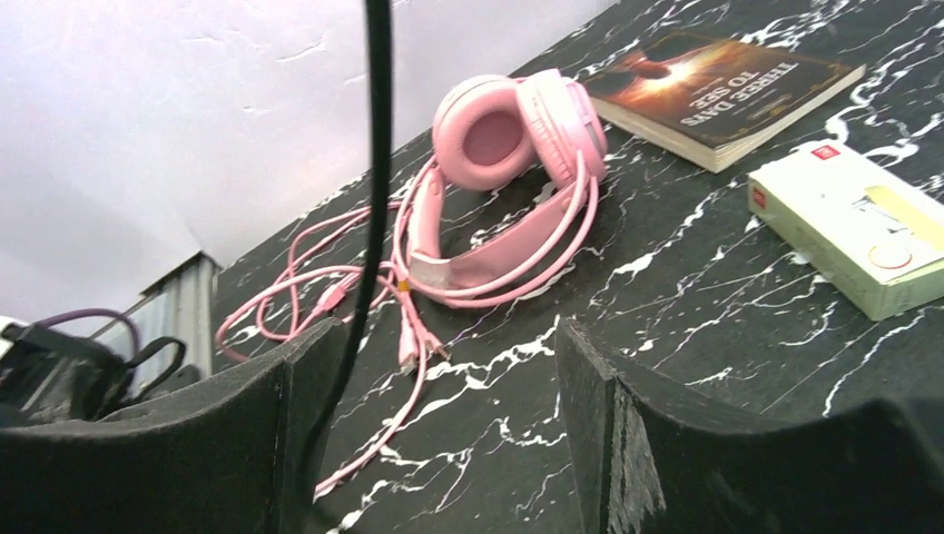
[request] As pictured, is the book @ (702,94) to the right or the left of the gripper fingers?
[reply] right
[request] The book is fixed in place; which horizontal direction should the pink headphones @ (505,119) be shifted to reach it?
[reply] right
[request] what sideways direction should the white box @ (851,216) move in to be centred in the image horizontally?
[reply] left
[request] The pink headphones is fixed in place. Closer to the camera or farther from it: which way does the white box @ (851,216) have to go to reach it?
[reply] farther
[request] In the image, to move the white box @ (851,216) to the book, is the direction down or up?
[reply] up
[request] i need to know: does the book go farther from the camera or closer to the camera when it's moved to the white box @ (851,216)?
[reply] closer
